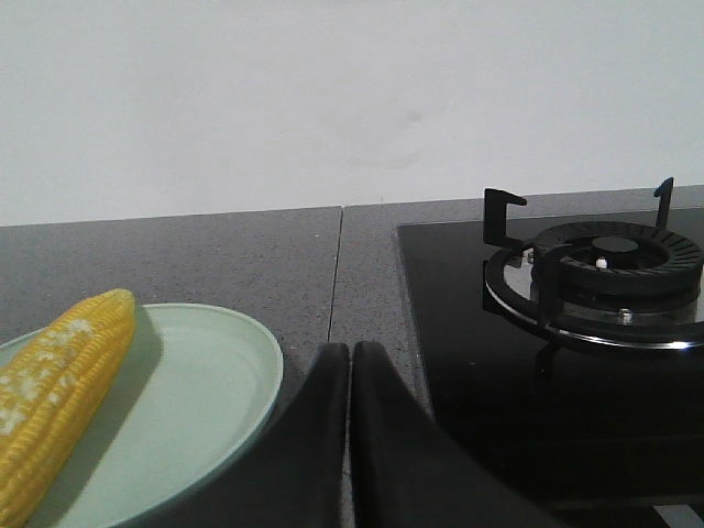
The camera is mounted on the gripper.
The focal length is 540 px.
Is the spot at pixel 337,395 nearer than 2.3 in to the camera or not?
Nope.
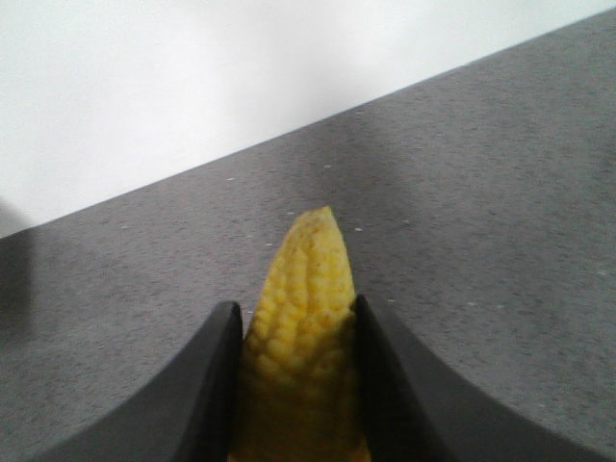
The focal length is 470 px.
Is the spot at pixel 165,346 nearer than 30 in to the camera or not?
Yep.
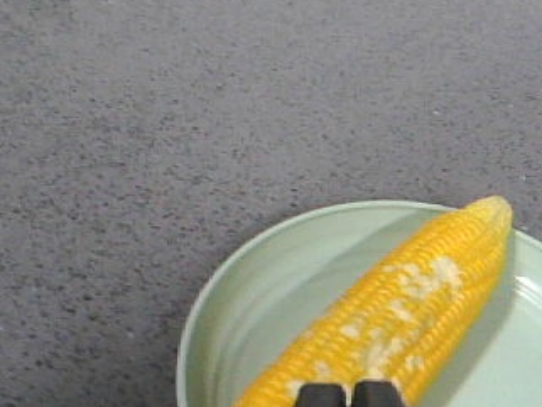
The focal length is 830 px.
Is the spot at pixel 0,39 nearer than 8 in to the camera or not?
Nope.
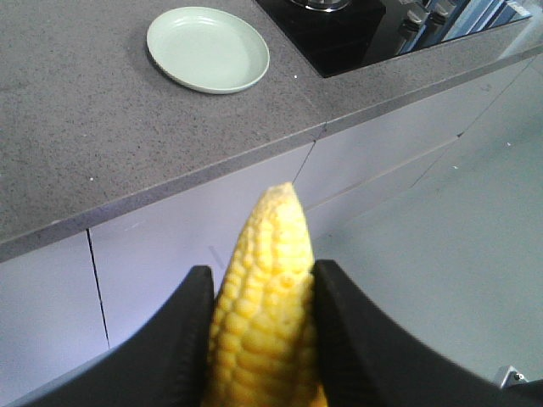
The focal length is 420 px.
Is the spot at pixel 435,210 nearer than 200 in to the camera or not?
Yep.
